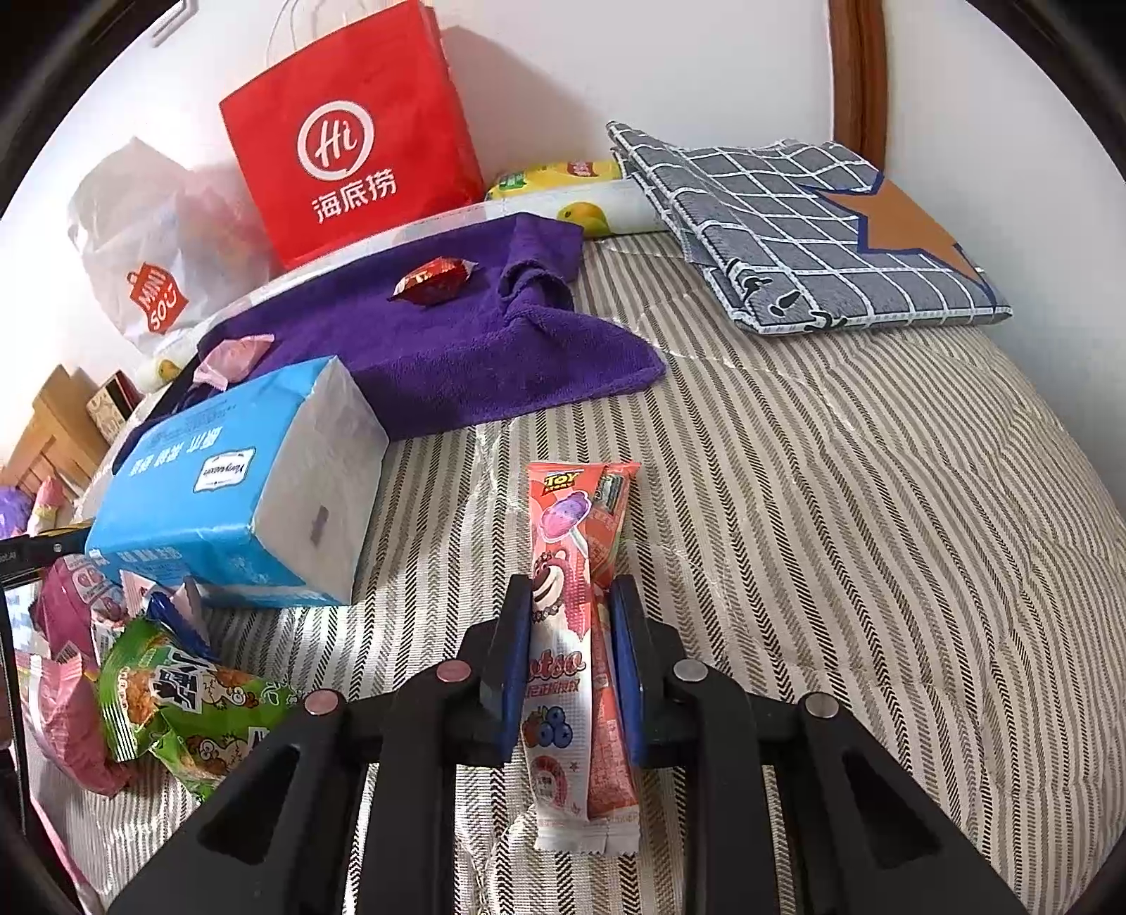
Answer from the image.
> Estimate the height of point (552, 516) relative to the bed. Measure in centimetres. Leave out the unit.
2.4
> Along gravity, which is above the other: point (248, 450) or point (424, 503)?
point (248, 450)
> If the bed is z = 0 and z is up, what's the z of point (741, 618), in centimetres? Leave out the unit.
0.0
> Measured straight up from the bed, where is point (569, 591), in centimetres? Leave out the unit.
2.5
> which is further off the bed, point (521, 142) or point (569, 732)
point (521, 142)
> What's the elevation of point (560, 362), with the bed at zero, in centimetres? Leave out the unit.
1.8
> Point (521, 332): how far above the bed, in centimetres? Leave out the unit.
3.6
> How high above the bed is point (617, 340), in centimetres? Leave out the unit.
1.7
